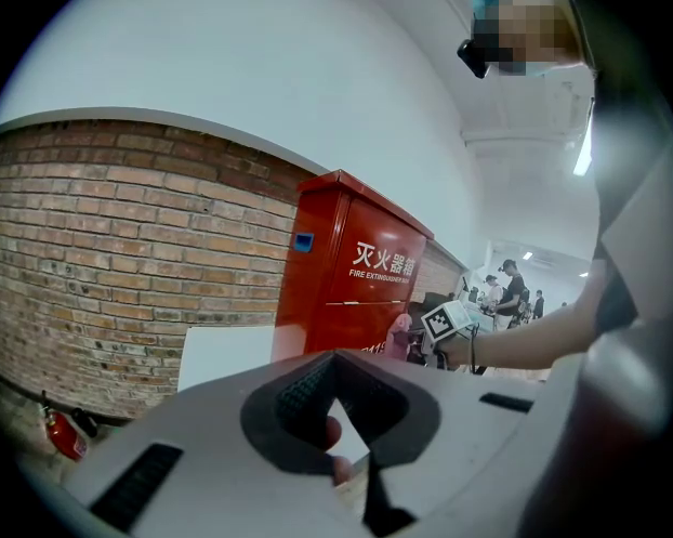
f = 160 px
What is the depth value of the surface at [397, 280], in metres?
Estimated at 0.405 m.
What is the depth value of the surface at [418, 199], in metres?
Estimated at 0.938 m.
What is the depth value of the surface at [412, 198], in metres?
Estimated at 0.901 m.
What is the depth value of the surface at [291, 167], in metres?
Estimated at 0.587 m.
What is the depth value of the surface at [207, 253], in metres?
Estimated at 0.489 m.
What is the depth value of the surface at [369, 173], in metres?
Estimated at 0.661 m.
